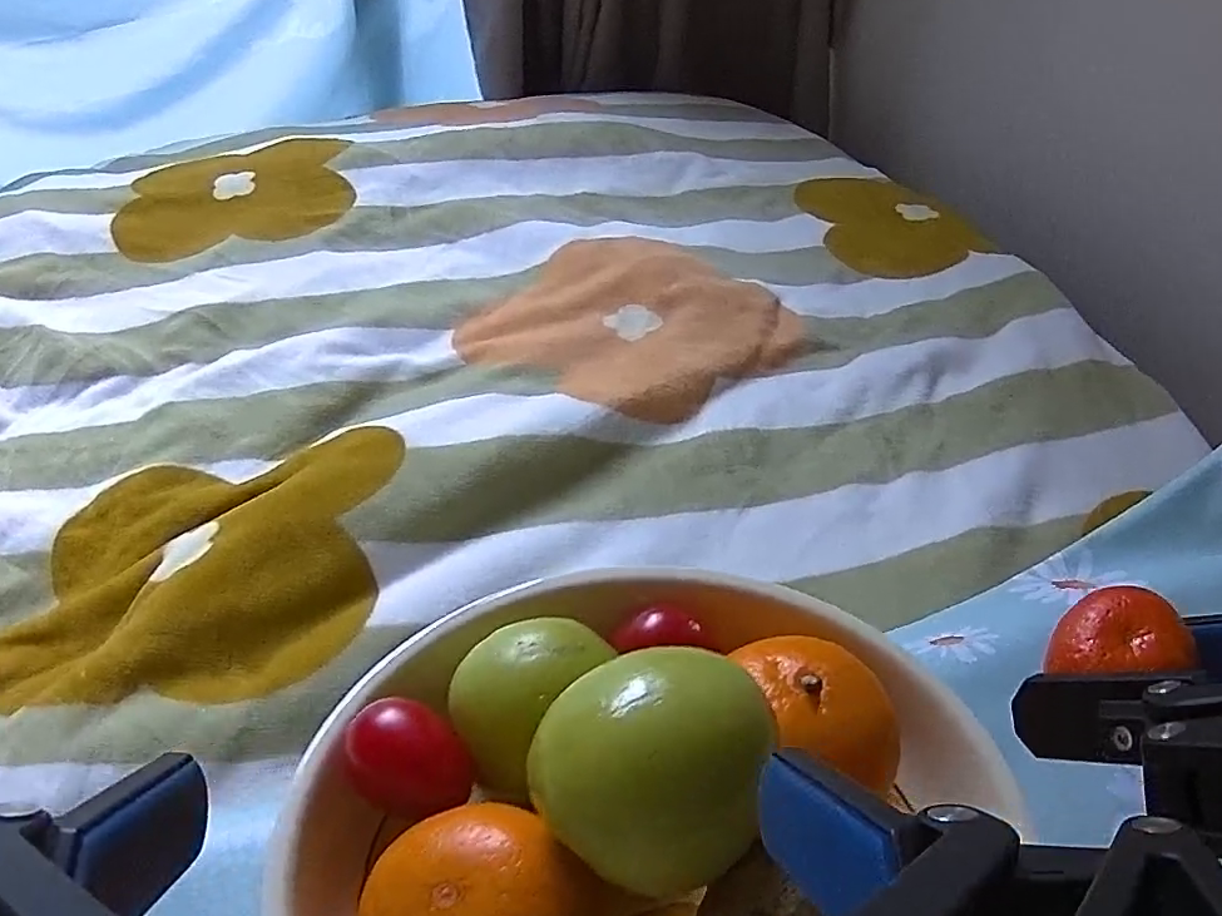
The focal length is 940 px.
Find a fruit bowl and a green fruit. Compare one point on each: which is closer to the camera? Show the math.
Fruit bowl: at (332, 833), depth: about 23.2 cm
Green fruit: at (653, 748), depth: about 18.3 cm
Depths: 18.3 < 23.2
Answer: green fruit
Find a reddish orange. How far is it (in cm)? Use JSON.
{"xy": [1112, 630], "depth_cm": 16.7}
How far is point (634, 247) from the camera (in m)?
0.849
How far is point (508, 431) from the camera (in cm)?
64.0
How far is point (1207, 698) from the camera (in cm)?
11.9
